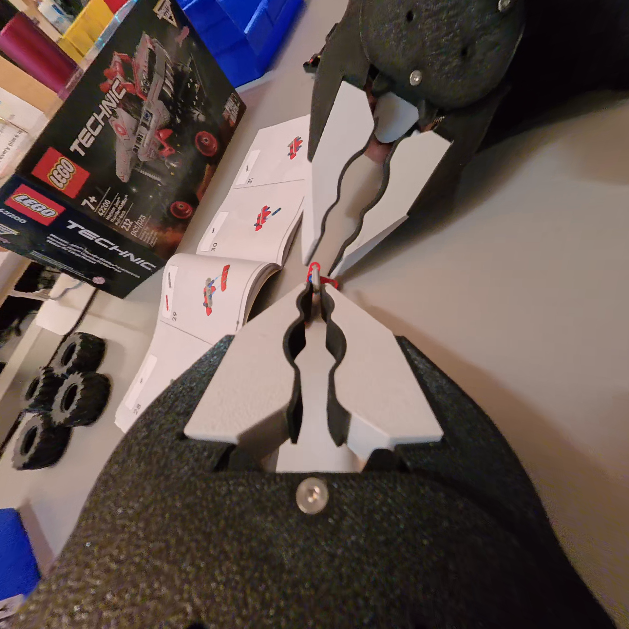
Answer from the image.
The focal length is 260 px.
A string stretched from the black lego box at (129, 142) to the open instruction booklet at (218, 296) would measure 20.2 cm.
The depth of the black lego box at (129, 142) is 27.4 cm.
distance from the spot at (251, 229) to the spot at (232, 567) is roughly 26.2 cm
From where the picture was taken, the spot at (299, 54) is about 37.4 cm away.
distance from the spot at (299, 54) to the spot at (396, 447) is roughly 50.9 cm
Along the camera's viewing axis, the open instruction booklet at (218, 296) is 22.5 cm out.
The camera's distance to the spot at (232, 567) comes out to 4.1 cm.
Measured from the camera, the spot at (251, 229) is 26.6 cm away.
